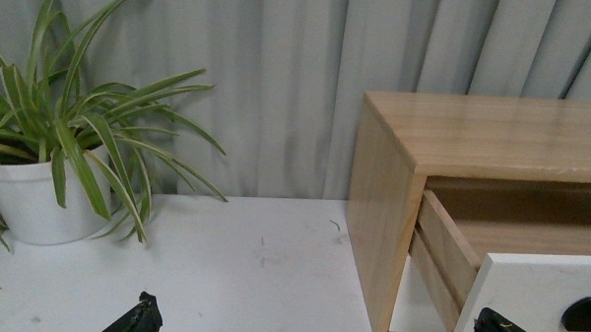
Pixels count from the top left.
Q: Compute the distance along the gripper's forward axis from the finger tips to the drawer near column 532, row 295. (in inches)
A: 4.3 in
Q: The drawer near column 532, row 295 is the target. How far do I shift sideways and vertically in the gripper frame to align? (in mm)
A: Right 150 mm; down 91 mm
